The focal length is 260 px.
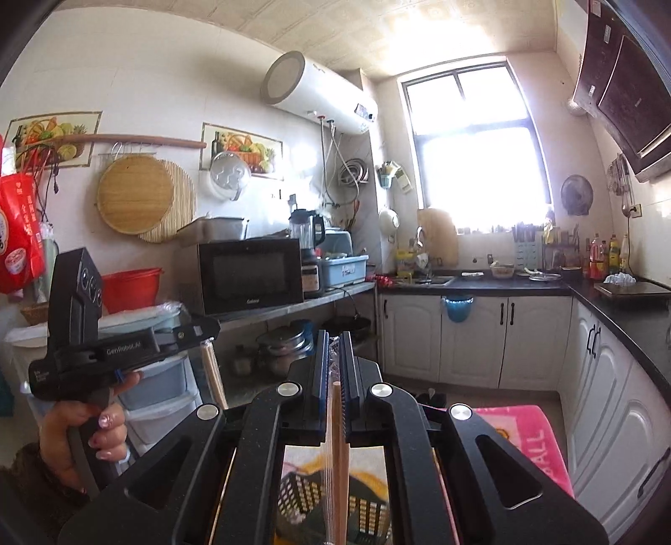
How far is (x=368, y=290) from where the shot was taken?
66.41 inches

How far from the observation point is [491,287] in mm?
1248

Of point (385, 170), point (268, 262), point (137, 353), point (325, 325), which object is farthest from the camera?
point (385, 170)

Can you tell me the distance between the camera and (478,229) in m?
1.764

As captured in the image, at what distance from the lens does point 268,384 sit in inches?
41.44

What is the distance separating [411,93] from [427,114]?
0.333 m

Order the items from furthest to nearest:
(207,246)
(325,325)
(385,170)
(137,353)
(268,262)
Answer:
1. (385,170)
2. (325,325)
3. (268,262)
4. (207,246)
5. (137,353)

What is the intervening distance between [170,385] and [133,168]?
0.913 m

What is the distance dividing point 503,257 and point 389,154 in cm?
130.0

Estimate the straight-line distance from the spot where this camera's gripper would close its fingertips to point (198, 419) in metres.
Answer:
0.080

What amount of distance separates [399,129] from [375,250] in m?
1.151

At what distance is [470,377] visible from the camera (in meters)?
1.340

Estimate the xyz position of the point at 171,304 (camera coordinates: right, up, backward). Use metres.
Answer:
(-0.514, -0.093, -0.702)

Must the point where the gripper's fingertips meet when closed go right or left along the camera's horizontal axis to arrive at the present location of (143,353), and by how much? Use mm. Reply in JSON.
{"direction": "left", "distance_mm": 127}

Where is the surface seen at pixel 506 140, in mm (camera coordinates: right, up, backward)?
(1414, 1104, -1524)

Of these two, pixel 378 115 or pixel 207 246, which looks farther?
pixel 378 115

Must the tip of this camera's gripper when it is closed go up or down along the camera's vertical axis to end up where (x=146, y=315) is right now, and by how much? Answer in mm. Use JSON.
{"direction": "down", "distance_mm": 84}

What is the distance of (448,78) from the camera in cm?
172.1

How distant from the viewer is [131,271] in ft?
2.554

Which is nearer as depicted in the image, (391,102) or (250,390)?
(250,390)

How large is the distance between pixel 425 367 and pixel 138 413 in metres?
1.580

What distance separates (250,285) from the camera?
896 mm

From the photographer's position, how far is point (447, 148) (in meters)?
1.873

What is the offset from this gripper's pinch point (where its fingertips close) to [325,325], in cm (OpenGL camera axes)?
(-5.3, -29.1, -154.8)

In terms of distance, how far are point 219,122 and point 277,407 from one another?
5.074 feet

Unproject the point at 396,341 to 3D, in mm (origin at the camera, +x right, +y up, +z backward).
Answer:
(419, -437, -1642)
